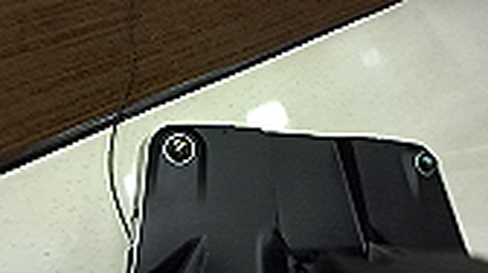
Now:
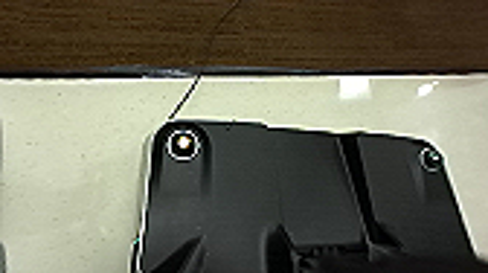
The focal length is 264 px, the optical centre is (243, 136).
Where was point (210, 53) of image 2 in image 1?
[139, 84]
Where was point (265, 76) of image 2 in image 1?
[205, 86]
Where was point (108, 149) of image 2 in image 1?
[71, 233]
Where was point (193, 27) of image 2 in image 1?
[108, 64]
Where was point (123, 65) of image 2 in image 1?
[47, 136]
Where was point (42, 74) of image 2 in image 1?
out of view
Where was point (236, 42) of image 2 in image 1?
[161, 61]
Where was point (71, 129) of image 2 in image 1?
[19, 231]
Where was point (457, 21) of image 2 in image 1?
out of view
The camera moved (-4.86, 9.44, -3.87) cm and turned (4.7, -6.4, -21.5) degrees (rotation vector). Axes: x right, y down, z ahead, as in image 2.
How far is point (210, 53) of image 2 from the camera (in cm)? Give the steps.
Same point in image 1: (139, 84)
Lens distortion: small
Corrected for the turn = (139, 84) rotated by (-4.7, 6.4, 21.5) degrees = (193, 80)
Shift in y = 80 - 53 = 27 px
Pixels from centre = 80 - 136 = -56 px
Depth = (focal length * move down - pixels from centre * move ahead) / shift = (264 * 9.44 - (-56) * (-3.87)) / 27 = (2492.16 - 216.72) / 27 = 2275.44 / 27 = 84.3 cm
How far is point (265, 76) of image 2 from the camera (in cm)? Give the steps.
Same point in image 1: (205, 86)
Lens distortion: small
Corrected for the turn = (205, 86) rotated by (-4.7, 6.4, 21.5) degrees = (251, 103)
Shift in y = 103 - 76 = 27 px
Pixels from centre = 103 - 136 = -33 px
Depth = (focal length * move down - pixels from centre * move ahead) / shift = (264 * 9.44 - (-33) * (-3.87)) / 27 = (2492.16 - 127.71) / 27 = 2364.45 / 27 = 87.6 cm
